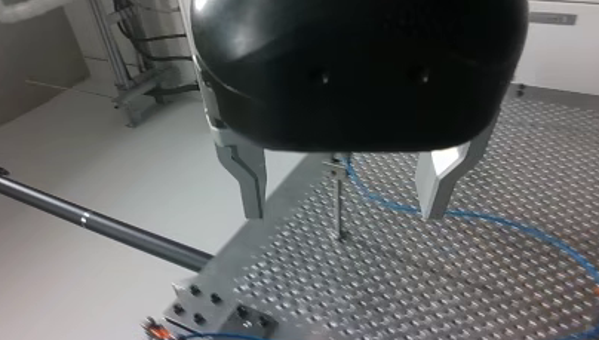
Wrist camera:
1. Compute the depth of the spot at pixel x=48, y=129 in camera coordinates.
231.0 centimeters.
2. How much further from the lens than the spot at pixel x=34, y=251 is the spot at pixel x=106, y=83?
101.6 centimeters.
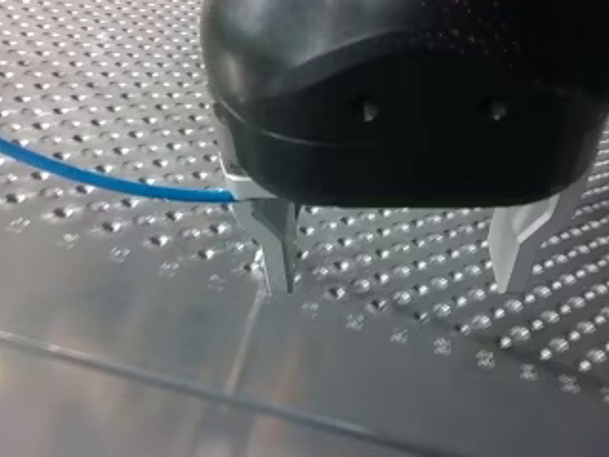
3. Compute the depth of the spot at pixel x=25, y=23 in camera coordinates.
39.5 centimeters.
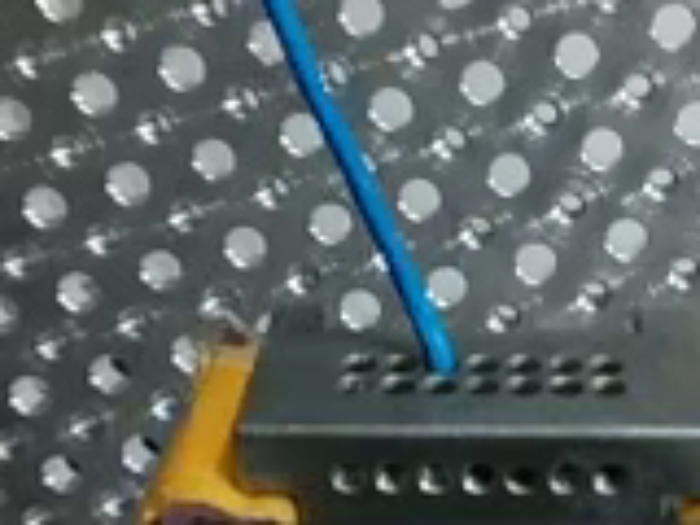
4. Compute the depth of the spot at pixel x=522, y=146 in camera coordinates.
29.9 centimeters.
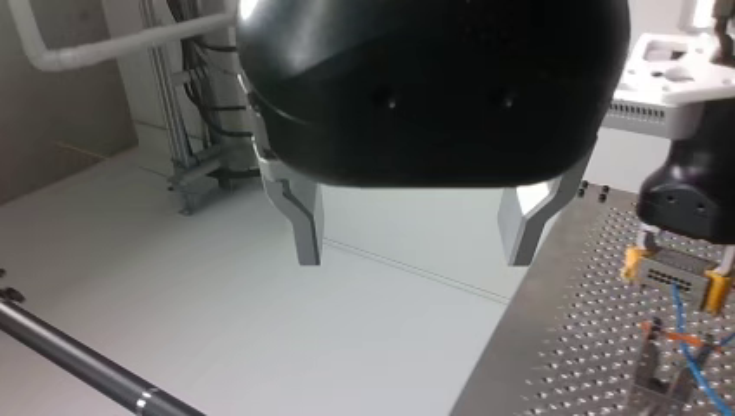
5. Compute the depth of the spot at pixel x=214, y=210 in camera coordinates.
206.1 centimeters.
